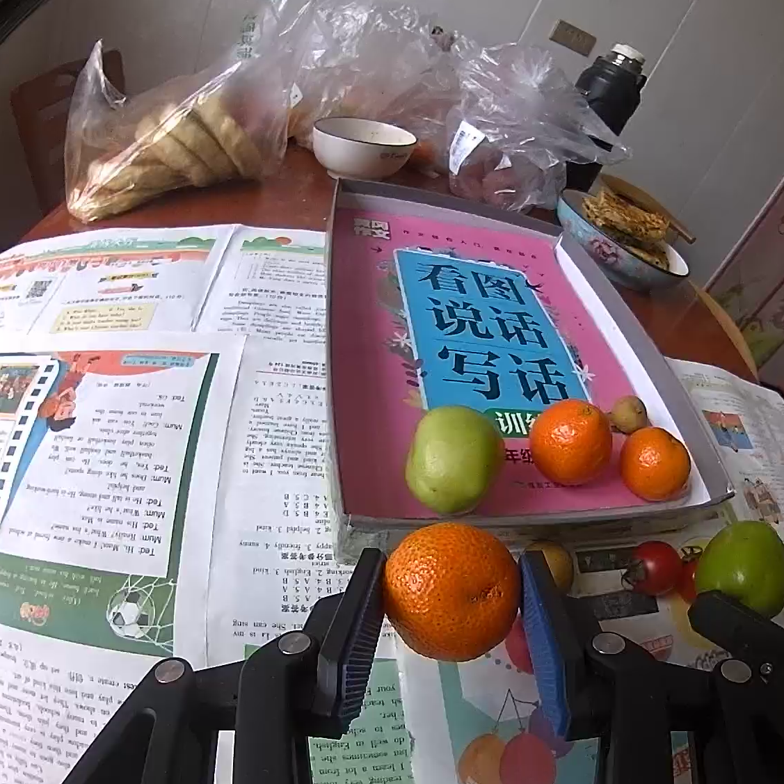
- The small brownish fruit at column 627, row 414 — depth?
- Approximately 24.7 cm.
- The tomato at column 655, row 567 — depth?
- Approximately 19.2 cm.
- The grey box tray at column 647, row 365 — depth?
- Approximately 29.2 cm.
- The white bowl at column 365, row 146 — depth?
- Approximately 32.9 cm.
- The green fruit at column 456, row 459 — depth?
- Approximately 15.7 cm.
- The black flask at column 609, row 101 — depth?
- Approximately 44.9 cm.
